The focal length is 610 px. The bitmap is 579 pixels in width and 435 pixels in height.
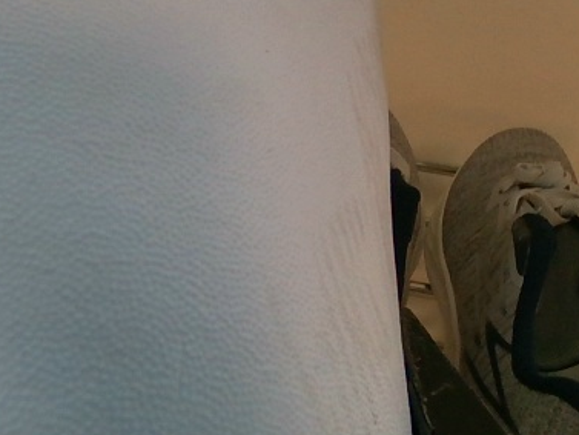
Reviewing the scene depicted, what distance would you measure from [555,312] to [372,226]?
24.8 centimetres

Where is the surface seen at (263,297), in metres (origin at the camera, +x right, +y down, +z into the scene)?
(-0.003, 0.008, 0.064)

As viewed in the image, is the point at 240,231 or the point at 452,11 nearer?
the point at 240,231

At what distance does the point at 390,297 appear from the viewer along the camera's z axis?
8.1 cm

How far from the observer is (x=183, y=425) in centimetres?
6.0

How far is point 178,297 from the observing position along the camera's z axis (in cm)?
6.2

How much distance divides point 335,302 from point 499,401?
245 mm

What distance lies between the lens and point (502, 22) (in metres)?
0.408

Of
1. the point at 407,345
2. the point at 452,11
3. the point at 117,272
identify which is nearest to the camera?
the point at 117,272

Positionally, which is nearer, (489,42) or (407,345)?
(407,345)

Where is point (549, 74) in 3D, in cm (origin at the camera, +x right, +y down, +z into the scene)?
(18.8, -10.4, 42.8)

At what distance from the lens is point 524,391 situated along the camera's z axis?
0.892ft

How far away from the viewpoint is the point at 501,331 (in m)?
0.286

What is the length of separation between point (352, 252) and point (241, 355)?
0.063 feet

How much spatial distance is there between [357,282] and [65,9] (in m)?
0.044

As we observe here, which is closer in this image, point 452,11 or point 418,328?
point 418,328

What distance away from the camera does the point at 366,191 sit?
0.078 metres

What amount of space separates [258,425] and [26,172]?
0.034m

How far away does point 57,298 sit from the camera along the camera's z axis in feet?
0.196

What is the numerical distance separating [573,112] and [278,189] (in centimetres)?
44.4

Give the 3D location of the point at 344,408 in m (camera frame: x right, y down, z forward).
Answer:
(0.006, 0.022, 0.070)

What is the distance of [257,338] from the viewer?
0.064 meters

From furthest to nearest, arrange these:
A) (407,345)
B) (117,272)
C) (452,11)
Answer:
(452,11), (407,345), (117,272)
